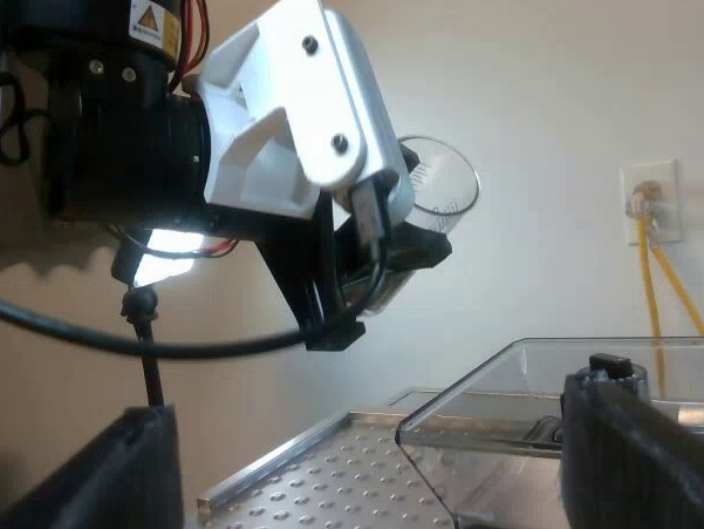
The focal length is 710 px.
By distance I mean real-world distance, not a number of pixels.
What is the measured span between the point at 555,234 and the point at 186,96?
0.931m

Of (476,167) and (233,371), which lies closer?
(476,167)

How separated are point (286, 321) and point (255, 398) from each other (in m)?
0.199

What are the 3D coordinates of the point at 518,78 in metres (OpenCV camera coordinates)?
(0.271, -0.303, 1.175)

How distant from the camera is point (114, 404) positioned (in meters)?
1.920

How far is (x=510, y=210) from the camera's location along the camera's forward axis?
1.198m

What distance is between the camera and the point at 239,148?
284 millimetres

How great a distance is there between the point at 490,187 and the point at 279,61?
98.2 centimetres

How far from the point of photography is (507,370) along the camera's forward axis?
1.371ft

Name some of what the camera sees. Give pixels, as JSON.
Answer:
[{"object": "transparent bean hopper", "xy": [538, 379]}]

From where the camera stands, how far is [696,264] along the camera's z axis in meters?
1.040

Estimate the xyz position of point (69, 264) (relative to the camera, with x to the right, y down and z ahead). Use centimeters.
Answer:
(-75.8, 0.1, 194.6)

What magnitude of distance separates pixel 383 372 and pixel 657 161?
0.611 metres

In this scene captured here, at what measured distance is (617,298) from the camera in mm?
1108

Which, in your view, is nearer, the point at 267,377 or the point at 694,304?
the point at 694,304

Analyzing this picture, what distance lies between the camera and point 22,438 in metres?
2.177

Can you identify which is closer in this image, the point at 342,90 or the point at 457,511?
the point at 342,90

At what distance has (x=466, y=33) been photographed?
1.219 meters
